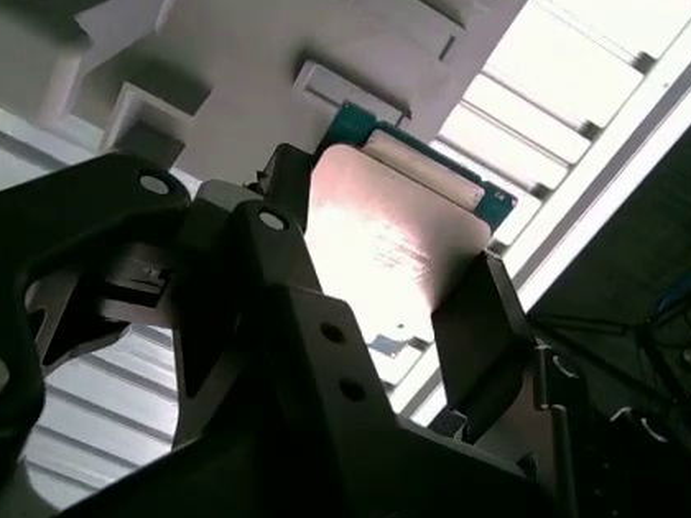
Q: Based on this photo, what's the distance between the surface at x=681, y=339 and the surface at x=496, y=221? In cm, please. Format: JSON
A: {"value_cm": 132.2}
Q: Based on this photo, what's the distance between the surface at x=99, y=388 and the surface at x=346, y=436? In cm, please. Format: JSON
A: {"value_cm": 40.2}
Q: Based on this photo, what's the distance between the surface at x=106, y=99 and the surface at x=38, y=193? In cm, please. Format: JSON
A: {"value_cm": 26.0}
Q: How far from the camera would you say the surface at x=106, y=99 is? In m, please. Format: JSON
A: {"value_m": 0.329}
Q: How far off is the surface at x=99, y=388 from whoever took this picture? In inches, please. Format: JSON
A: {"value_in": 17.0}
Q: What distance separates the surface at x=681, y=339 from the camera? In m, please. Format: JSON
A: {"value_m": 1.292}
